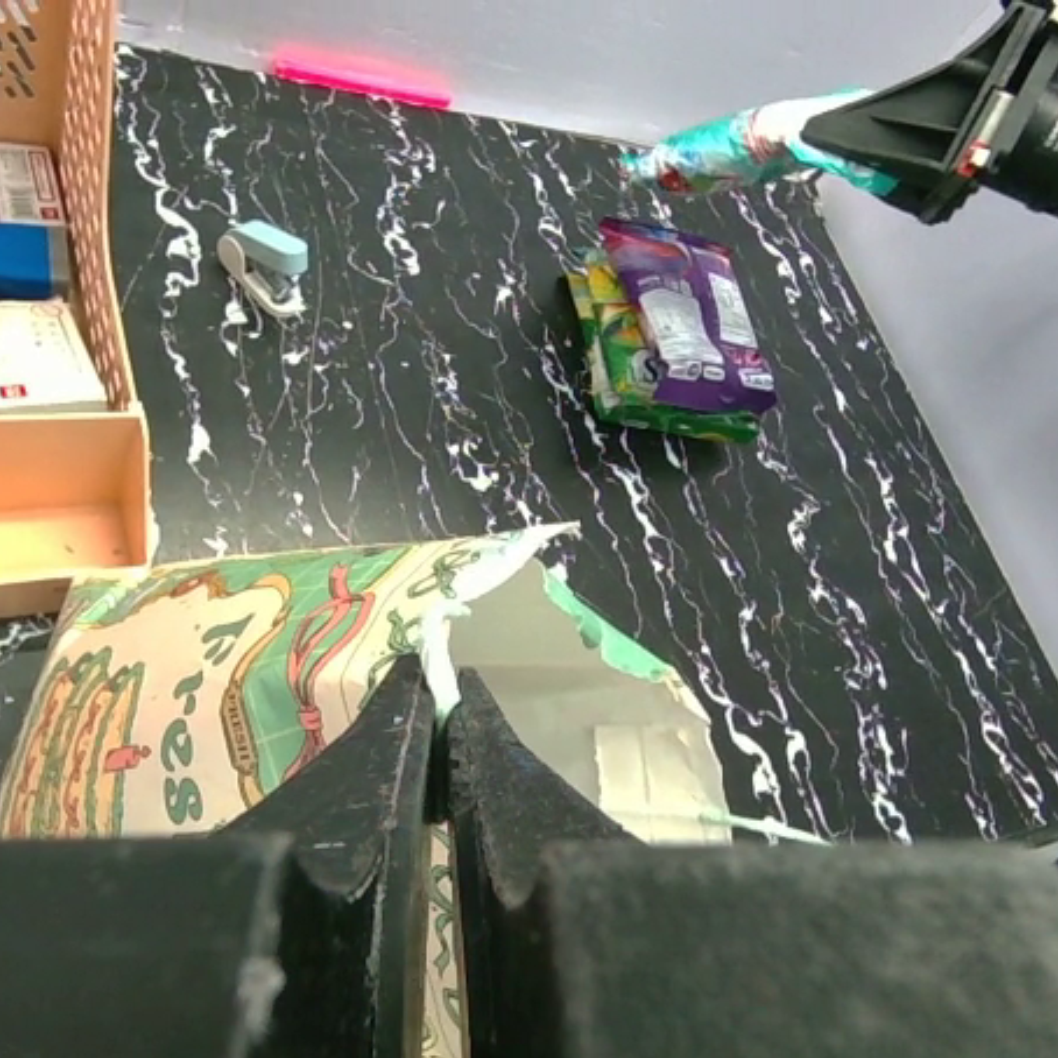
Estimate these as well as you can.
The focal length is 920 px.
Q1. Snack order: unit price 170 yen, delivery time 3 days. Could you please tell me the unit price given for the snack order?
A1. 170 yen

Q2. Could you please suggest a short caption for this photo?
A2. Robot gripper holding a paper bag

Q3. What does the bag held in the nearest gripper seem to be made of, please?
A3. Paper

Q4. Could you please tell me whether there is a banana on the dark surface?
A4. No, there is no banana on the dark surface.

Q5. Tell me if the small grey-blue stapler at (x=264, y=262) would slide into a 10 centimetres opening without touching the sides.
A5. Yep.

